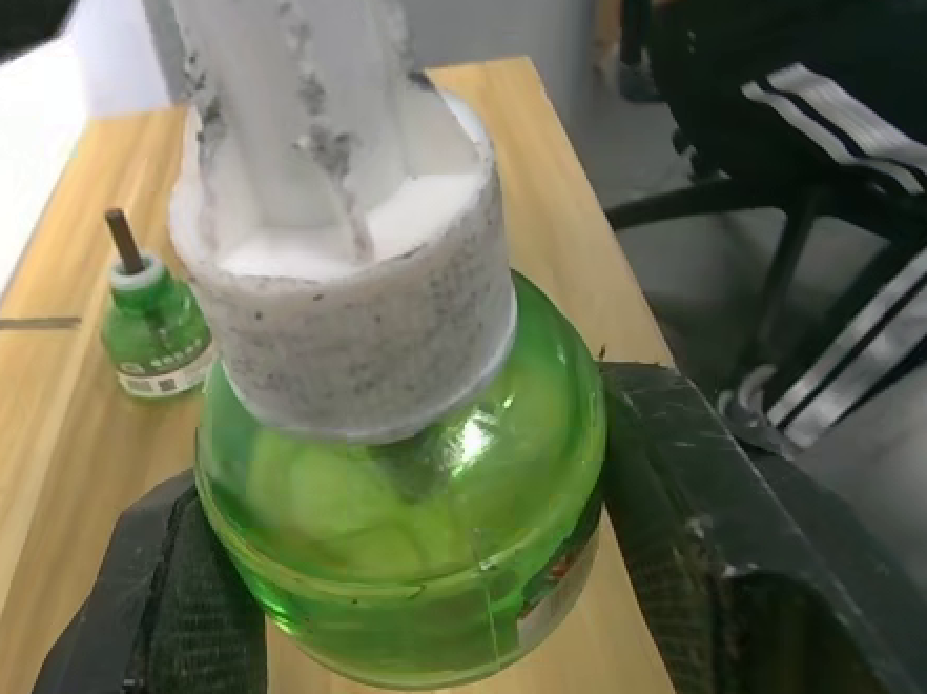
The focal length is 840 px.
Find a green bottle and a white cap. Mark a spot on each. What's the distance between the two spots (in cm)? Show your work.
Green bottle: at (469, 592), depth ≈ 7.6 cm
White cap: at (335, 215), depth ≈ 6.1 cm
Offset across the image ≈ 3.3 cm
Depth offset = 7.6 − 6.1 = 1.5 cm
Distance = √(offset across the image² + depth offset²) = √(3.3² + 1.5²) = 3.6 cm
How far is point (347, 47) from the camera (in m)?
0.058
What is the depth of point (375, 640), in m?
0.081
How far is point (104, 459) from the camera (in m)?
0.318
